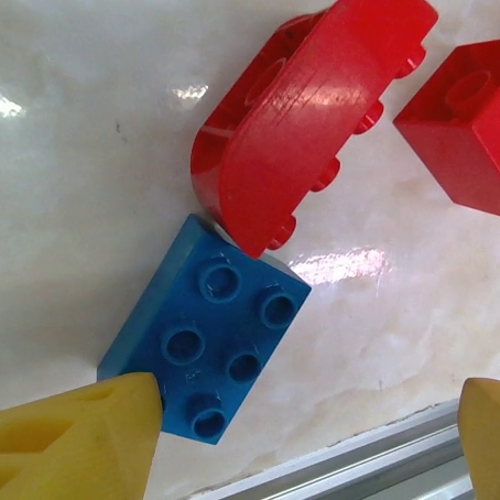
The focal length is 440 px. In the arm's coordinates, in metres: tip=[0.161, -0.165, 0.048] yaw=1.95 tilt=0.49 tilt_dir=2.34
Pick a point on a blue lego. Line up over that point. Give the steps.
Blue lego: pixel (215, 312)
Going straight down, the gripper lands at: (278, 357)
Gap right in the picture: about -0.014 m
Gap up in the picture: about 0.015 m
Picture right, in the arm's axes = (cos(yaw), sin(yaw)) = (cos(1.95), sin(1.95)) = (-0.370, 0.929)
Picture up, in the arm's axes = (-sin(yaw), cos(yaw)) = (-0.929, -0.370)
Move = gap right * picture right + gap up * picture up = -0.014 * (-0.370, 0.929) + 0.015 * (-0.929, -0.370) = (-0.009, -0.019) m
New position = tip + move = (0.161, -0.165) + (-0.009, -0.019) = (0.152, -0.184) m
Length of the move = sqrt((-0.009)^2 + (-0.019)^2) = 0.021 m
Lined up already (within 0.02 m)? 0.021 >= 0.02, so no
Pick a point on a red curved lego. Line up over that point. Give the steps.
Red curved lego: pixel (310, 89)
Going straight down, the gripper lands at: (278, 357)
Gap right in the picture: about 0.003 m
Gap up in the picture: about 0.064 m
Picture right, in the arm's axes = (cos(yaw), sin(yaw)) = (cos(1.95), sin(1.95)) = (-0.370, 0.929)
Picture up, in the arm's axes = (-sin(yaw), cos(yaw)) = (-0.929, -0.370)
Move = gap right * picture right + gap up * picture up = 0.003 * (-0.370, 0.929) + 0.064 * (-0.929, -0.370) = (-0.061, -0.021) m
New position = tip + move = (0.161, -0.165) + (-0.061, -0.021) = (0.100, -0.186) m
Length of the move = sqrt((-0.061)^2 + (-0.021)^2) = 0.065 m
Lined up already (within 0.02 m)? 0.065 >= 0.02, so no
